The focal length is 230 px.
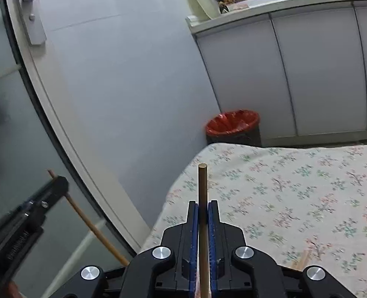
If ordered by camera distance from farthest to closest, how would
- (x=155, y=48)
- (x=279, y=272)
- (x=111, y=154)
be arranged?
(x=155, y=48)
(x=111, y=154)
(x=279, y=272)

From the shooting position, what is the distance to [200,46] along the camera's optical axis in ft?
3.52

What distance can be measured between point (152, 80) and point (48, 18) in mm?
440

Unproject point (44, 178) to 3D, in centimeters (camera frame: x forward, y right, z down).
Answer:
(36.5, -26.0, 5.3)

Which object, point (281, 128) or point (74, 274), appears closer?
point (74, 274)

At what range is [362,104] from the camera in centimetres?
82.0

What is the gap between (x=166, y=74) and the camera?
0.87 metres

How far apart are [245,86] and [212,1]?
615 mm

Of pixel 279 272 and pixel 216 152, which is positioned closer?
pixel 279 272

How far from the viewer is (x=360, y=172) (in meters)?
0.43

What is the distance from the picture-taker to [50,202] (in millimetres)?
168

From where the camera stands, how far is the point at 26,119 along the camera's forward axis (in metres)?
0.34

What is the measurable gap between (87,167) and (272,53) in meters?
0.91

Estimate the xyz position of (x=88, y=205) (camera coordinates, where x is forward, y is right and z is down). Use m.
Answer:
(0.444, -0.203, 0.118)

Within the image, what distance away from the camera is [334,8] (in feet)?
2.20

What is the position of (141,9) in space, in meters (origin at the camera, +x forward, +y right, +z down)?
(0.751, -0.174, -0.536)

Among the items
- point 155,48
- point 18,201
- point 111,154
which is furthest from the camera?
point 155,48

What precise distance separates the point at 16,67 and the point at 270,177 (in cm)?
62.8

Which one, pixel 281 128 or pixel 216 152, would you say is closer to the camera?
pixel 216 152

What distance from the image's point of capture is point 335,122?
94.1cm

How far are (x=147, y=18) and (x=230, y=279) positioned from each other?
0.92 m

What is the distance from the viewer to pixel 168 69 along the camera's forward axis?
879 mm

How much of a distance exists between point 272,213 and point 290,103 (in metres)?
0.74
